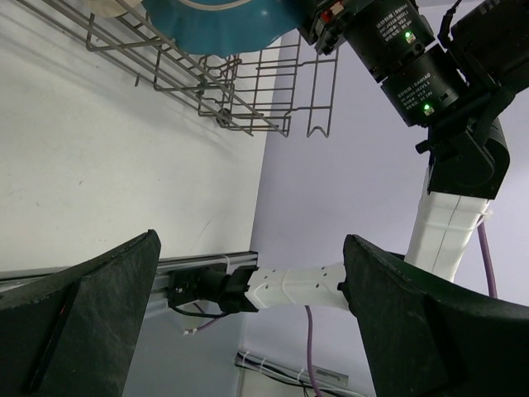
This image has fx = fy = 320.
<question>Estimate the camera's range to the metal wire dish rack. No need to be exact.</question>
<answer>86 cm from the camera.</answer>
